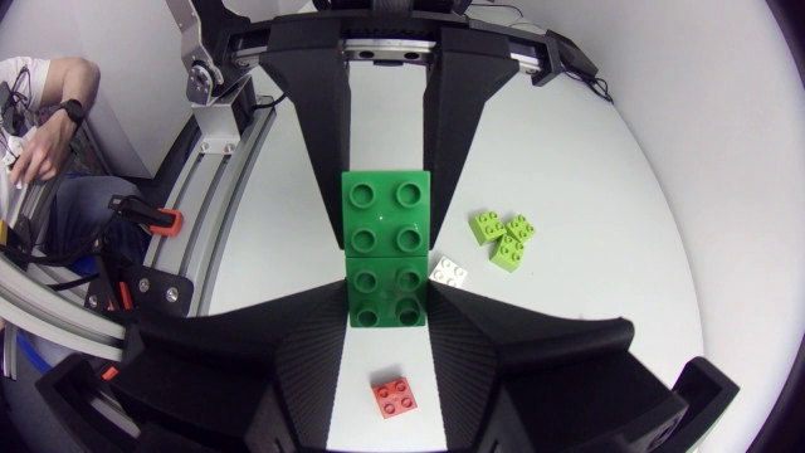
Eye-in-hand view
the green brick located at (384,195) how wide
In inches, please. Tell me briefly.
For the green brick located at (384,195), the width is 1.3 in.
Could you estimate how far the green brick located at (384,195) is from the camera? In inches, please. Tell me briefly.
The range from the camera to the green brick located at (384,195) is 4.2 in.
